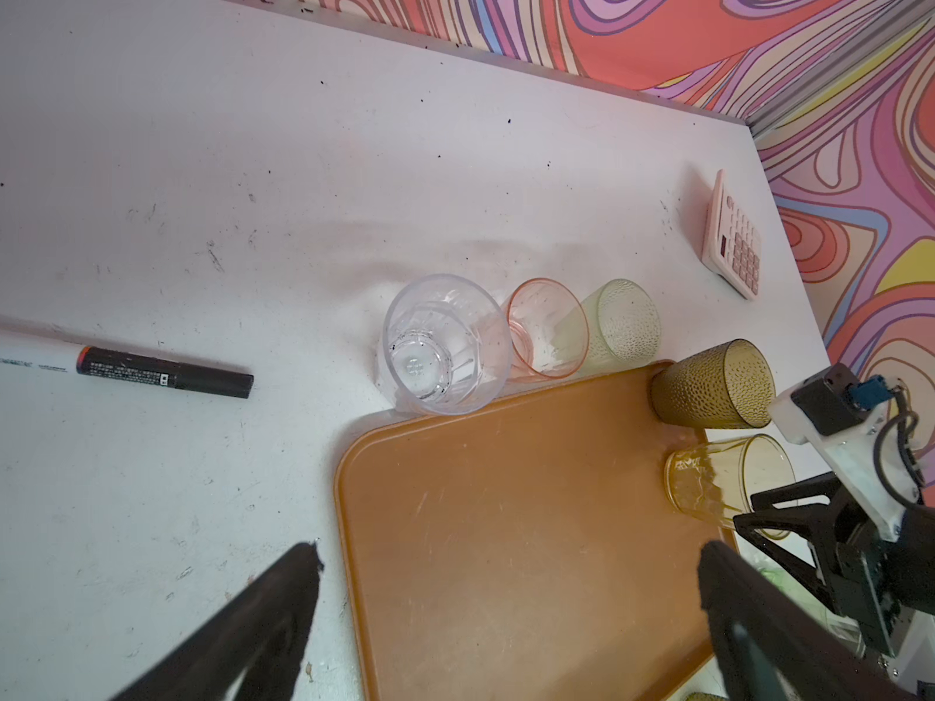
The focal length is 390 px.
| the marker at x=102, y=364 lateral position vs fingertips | 22.4 centimeters to the left |
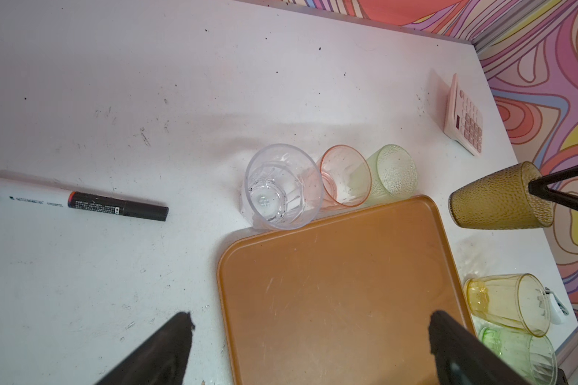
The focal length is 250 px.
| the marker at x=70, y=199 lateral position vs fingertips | 22.2 centimeters to the left |
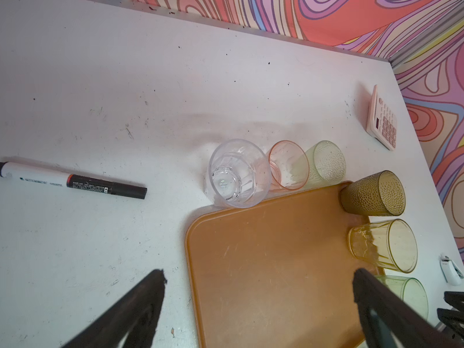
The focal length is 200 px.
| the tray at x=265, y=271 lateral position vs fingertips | 1.4 centimeters to the right |
